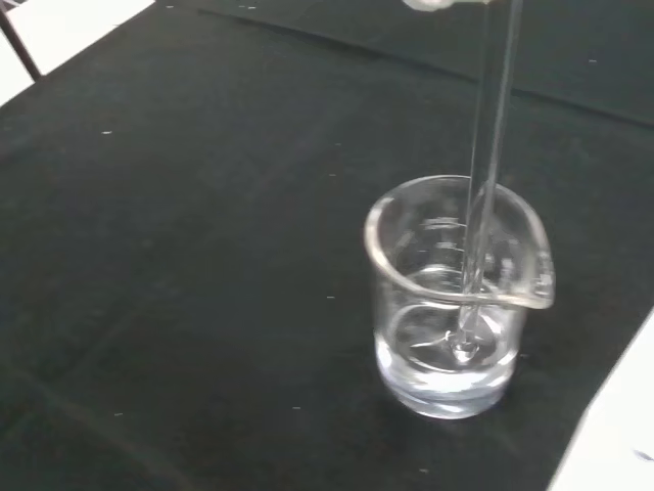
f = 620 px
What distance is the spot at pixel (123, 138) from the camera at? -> It's about 46.3 cm away.
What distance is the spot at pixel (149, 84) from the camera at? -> It's about 50.7 cm away.
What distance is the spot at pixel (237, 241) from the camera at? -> It's about 38.6 cm away.
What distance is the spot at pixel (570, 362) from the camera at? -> It's about 31.5 cm away.
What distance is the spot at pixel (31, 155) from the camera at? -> It's about 45.7 cm away.
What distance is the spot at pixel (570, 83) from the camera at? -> It's about 46.5 cm away.
